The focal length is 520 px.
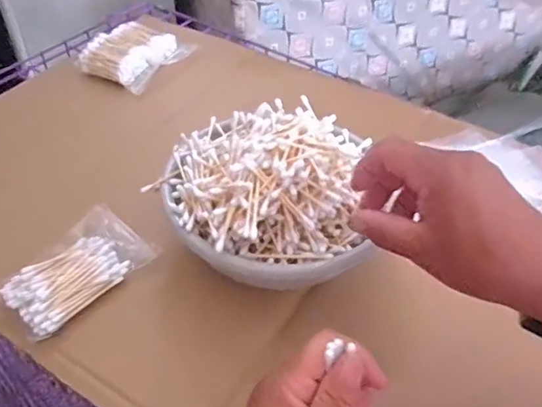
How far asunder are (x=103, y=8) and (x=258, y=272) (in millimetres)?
853

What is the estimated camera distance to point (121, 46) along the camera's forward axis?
26.02 inches

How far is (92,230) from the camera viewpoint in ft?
1.459

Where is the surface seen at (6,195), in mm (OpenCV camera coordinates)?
(-272, -8, 529)

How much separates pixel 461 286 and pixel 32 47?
0.986 meters

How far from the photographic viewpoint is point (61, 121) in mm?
607

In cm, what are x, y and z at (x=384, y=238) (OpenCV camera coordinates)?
(7.1, 2.2, 32.6)

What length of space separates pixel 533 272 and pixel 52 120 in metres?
0.533

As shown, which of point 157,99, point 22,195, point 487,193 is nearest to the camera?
point 487,193

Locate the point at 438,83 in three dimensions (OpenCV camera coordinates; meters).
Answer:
(0.330, -0.236, 1.037)

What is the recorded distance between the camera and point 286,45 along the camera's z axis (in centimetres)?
86.4

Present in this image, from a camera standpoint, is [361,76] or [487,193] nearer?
[487,193]

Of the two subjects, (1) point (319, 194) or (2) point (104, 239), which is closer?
(1) point (319, 194)

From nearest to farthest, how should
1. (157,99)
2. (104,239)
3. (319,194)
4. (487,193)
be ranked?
(487,193) → (319,194) → (104,239) → (157,99)

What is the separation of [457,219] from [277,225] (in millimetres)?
145

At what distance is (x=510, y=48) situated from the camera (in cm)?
102.5

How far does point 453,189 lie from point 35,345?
31.3cm

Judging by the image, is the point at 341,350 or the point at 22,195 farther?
the point at 22,195

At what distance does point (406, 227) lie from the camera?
0.315 meters

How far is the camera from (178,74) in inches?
25.50

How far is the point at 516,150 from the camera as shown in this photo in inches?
22.42

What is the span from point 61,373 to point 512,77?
102.2 centimetres

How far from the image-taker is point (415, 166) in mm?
310
